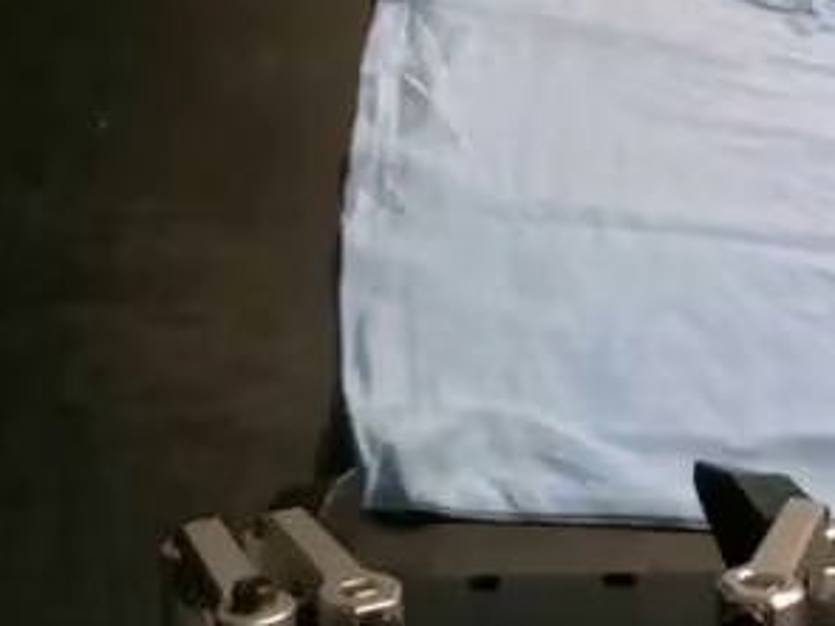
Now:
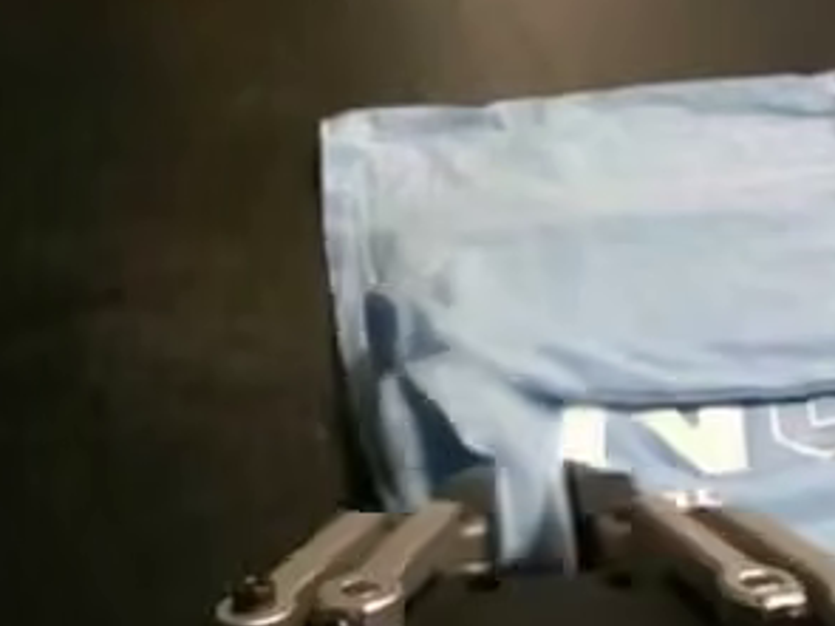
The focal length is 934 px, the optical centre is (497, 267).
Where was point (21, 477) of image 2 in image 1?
out of view
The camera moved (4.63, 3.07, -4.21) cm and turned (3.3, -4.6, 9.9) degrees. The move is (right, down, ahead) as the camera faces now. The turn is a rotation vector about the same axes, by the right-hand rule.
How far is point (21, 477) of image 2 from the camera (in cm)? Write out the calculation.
In image 1: out of view, so can't triangulate
Estimated depth ≈ 28.2 cm
